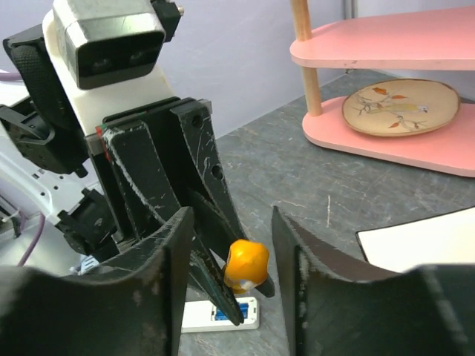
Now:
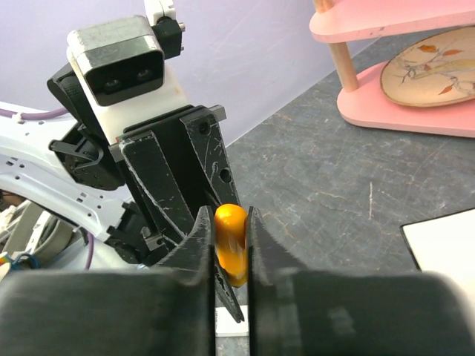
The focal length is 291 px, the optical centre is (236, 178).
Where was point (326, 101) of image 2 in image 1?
[291, 122]
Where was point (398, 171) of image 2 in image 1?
[353, 188]
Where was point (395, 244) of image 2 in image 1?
[349, 249]
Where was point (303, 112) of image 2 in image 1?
[269, 129]
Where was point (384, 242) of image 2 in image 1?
[339, 247]
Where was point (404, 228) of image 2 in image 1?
[359, 234]
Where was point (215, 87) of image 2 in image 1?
[188, 92]
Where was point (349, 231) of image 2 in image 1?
hidden
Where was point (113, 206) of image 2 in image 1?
[72, 190]
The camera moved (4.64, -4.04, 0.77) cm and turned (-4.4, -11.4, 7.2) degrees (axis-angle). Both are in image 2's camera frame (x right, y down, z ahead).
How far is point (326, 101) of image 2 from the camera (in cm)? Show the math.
Match in image 1: (291, 122)
Lens distortion: small
Without the rotation = (291, 122) rotated by (4.4, 11.4, -7.2) degrees = (346, 84)
Shift in x = 346 − 326 = 20 px
Pixels from centre = 346 − 236 = 110 px
Depth = (focal length × move right − pixels from centre × move ahead) / shift = (291 × 4.64 − 110 × 0.77) / 20 = (1350.24 − 84.7) / 20 = 1265.54 / 20 = 63.3 cm
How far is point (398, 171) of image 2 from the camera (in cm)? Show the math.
Match in image 1: (353, 188)
Lens distortion: small
Without the rotation = (353, 188) rotated by (4.4, 11.4, -7.2) degrees = (426, 145)
Shift in x = 426 − 398 = 28 px
Pixels from centre = 426 − 236 = 190 px
Depth = (focal length × move right − pixels from centre × move ahead) / shift = (291 × 4.64 − 190 × 0.77) / 28 = (1350.24 − 146.3) / 28 = 1203.94 / 28 = 43.0 cm
